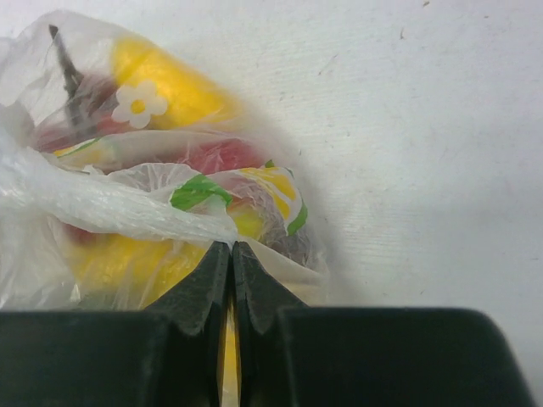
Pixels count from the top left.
Question: Which is the more faraway one, the spot at pixel (472, 39) or the spot at pixel (228, 283)?
Answer: The spot at pixel (472, 39)

Question: Give an estimate of the distance between the spot at pixel (189, 303) and the spot at pixel (405, 286).
Answer: About 20.4 centimeters

Question: What's the depth to the spot at pixel (47, 46)?
Answer: About 25.0 centimeters

Question: What's the range from the camera to the spot at pixel (405, 286)?
Answer: About 25.2 centimeters

Question: The spot at pixel (109, 55) is how far from the camera?
Answer: About 25.5 centimeters

Question: Estimate the distance between the camera and the spot at pixel (189, 303).
Answer: About 8.1 centimeters

Question: So how far away from us is the spot at pixel (389, 76) in this picture?
Answer: About 28.5 centimeters

